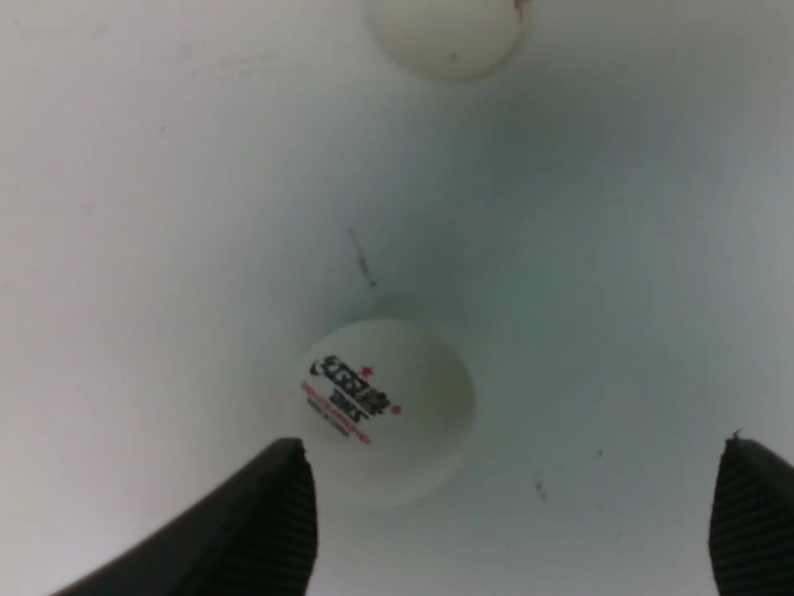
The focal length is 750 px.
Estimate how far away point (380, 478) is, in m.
0.17
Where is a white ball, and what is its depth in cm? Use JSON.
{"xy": [381, 437], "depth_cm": 16.5}
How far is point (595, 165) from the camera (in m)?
0.20
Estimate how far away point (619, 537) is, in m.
0.19
